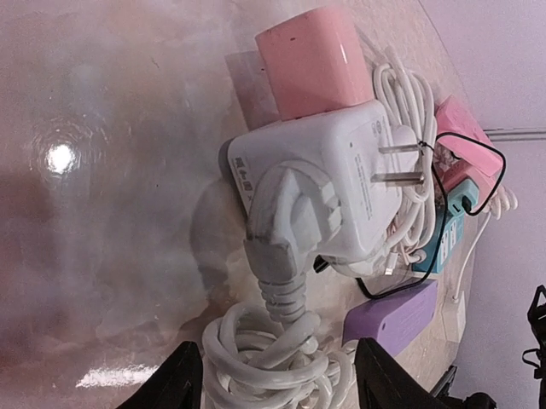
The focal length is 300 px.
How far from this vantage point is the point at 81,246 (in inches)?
3.65

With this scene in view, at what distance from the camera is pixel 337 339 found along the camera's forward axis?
0.209 metres

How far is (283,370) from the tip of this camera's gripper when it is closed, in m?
0.016

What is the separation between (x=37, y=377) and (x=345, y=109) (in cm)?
15.7

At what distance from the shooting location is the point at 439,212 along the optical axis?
334 mm

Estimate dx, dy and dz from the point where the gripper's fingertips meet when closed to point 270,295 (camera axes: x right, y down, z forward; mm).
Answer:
(-3, -20, 6)

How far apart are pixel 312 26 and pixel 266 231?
0.079 metres

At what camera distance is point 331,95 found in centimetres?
11.1

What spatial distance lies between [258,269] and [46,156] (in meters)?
0.085

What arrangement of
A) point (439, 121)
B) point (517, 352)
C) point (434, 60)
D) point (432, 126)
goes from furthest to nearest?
point (517, 352), point (434, 60), point (439, 121), point (432, 126)

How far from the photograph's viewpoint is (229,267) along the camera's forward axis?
14.0 cm

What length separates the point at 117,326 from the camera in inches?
3.99

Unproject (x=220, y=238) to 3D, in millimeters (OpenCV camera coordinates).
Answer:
(-24, 15, 137)

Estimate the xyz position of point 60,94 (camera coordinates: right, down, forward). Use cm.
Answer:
(-7.7, -4.0, 8.4)

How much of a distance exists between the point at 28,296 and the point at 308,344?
105mm

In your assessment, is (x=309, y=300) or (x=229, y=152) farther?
(x=309, y=300)

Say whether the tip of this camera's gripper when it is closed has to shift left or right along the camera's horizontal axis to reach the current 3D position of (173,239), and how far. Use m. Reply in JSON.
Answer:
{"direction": "left", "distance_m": 0.043}

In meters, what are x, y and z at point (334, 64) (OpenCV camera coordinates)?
(0.023, -0.054, 0.106)

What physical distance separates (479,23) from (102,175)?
599mm

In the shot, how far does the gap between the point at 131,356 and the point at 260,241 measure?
0.248ft

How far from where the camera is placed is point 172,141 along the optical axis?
4.66 inches

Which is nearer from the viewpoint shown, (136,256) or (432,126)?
(136,256)

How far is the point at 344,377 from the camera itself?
0.149m

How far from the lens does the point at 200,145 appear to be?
0.420 ft

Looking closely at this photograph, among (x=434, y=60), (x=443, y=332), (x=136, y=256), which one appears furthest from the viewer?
(x=443, y=332)

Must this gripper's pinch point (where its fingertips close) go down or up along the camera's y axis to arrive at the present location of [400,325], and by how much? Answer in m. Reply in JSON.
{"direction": "down", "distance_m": 0.049}
